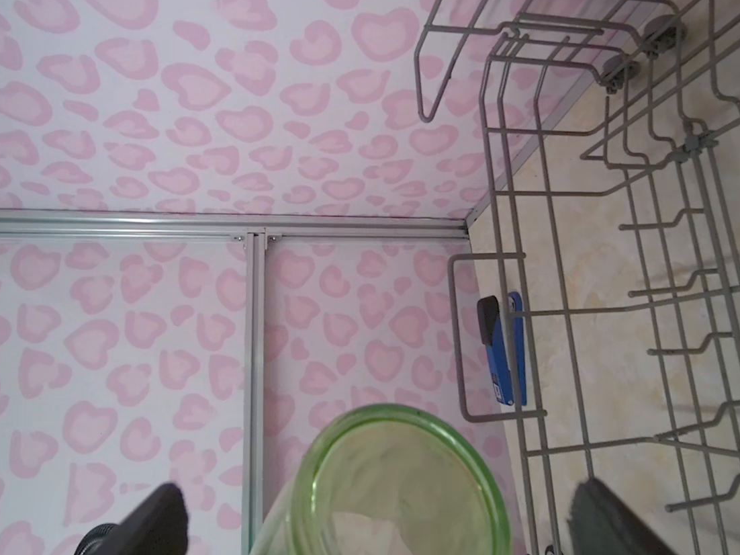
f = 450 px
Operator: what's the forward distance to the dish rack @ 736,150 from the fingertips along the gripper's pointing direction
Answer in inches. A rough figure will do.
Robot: approx. 11 in
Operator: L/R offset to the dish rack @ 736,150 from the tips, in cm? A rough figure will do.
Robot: right by 29 cm
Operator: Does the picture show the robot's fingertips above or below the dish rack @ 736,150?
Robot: below
